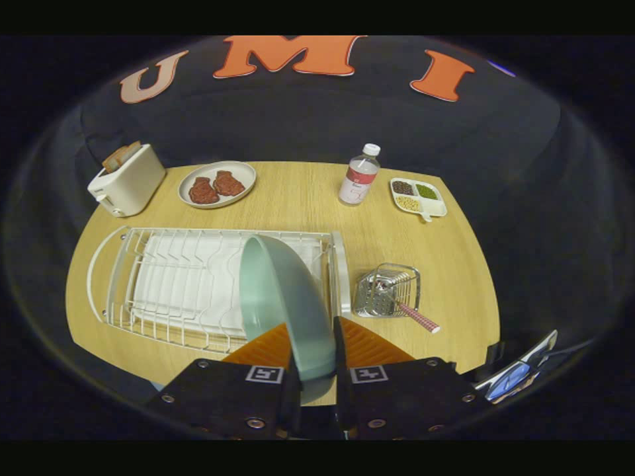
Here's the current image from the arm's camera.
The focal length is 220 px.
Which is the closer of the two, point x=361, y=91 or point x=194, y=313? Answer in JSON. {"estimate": "point x=194, y=313"}
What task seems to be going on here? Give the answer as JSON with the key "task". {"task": "moving a light green dish at the dish rack"}
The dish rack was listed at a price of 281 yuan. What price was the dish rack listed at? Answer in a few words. 281 yuan
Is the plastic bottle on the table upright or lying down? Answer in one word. Upright
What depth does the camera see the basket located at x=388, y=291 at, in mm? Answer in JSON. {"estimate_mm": 361}
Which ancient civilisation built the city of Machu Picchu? Machu Picchu was built by the Inca, though their empire dates to the 15th century rather than to ancient times.
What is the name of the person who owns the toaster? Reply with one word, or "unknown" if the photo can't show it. Unknown
